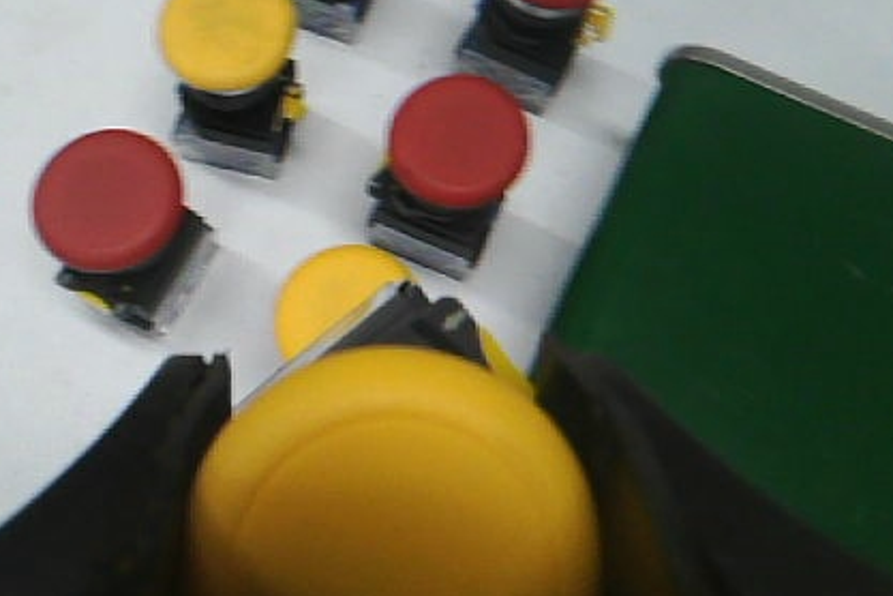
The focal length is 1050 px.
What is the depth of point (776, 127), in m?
0.28
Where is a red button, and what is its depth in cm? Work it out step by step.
Location: (108, 198)
Endpoints: (33, 200), (180, 200)
Size in the image = 180 - 33 = 147 px
Physical size ≈ 3.7 cm
Distance from the camera = focal length · physical size / size in the image = 1050 · 3.7 / 147 = 26.4 cm
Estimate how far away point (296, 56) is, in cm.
36.4
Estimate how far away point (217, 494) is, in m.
0.10
